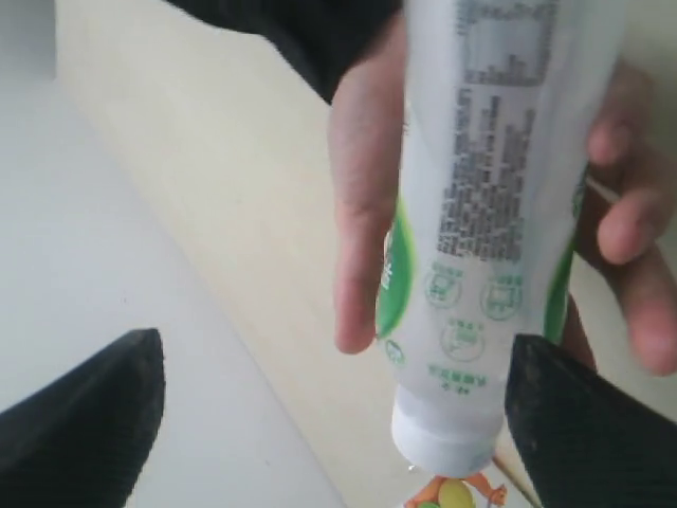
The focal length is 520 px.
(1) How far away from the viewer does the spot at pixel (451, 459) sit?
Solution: 6.1in
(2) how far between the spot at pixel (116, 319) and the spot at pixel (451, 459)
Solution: 16.5in
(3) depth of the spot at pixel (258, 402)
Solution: 20.1in
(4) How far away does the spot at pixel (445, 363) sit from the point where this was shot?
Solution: 5.7in
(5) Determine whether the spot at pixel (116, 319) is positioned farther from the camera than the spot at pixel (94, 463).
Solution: Yes
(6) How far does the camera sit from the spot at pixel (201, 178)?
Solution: 19.0in
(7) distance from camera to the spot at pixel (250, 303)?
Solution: 19.3in
